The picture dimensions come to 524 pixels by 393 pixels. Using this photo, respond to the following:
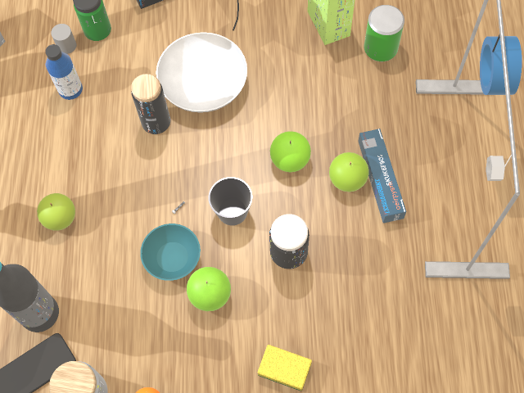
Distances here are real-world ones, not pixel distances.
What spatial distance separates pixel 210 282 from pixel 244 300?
0.098m

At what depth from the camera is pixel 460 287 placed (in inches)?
64.17

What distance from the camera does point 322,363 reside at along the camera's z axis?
1.580 meters

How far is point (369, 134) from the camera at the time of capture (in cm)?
171.7

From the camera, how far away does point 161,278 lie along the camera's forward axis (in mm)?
1613

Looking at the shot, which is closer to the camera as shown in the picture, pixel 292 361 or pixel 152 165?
pixel 292 361

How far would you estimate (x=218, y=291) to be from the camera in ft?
5.134

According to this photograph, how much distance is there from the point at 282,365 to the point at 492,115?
2.262ft

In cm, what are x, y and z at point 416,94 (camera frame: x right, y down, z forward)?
(32.6, -21.6, 179.4)

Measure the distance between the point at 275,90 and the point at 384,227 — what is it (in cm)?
37.9

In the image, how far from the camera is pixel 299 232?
1.556 metres

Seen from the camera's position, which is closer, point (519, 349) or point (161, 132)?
point (519, 349)

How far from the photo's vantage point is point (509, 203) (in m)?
1.319

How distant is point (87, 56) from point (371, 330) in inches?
33.32

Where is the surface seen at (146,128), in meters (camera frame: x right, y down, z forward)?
(-0.239, -0.141, 1.750)

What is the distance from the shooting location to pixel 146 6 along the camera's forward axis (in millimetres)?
1892

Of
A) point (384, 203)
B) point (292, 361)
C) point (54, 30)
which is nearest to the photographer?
point (292, 361)

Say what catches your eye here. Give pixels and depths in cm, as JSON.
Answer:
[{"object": "can", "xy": [383, 33], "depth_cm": 172.8}]
